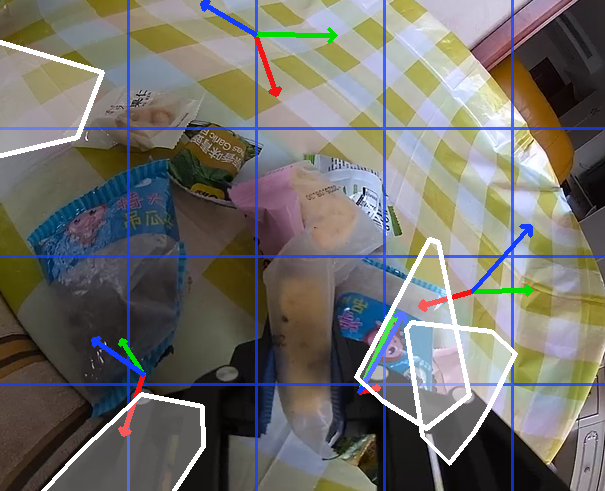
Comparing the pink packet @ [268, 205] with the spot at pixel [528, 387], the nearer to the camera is the pink packet @ [268, 205].
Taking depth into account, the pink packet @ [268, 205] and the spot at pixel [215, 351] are 72 millimetres apart.
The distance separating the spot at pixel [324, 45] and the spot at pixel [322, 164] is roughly 271 millimetres.
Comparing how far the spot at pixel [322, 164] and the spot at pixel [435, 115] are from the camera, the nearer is the spot at pixel [322, 164].
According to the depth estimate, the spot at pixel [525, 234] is 358 millimetres from the camera.
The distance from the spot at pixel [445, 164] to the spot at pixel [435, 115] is 94 millimetres.
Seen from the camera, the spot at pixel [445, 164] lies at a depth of 360 millimetres.
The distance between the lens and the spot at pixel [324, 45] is 335 millimetres.
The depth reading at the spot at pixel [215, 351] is 120 millimetres.
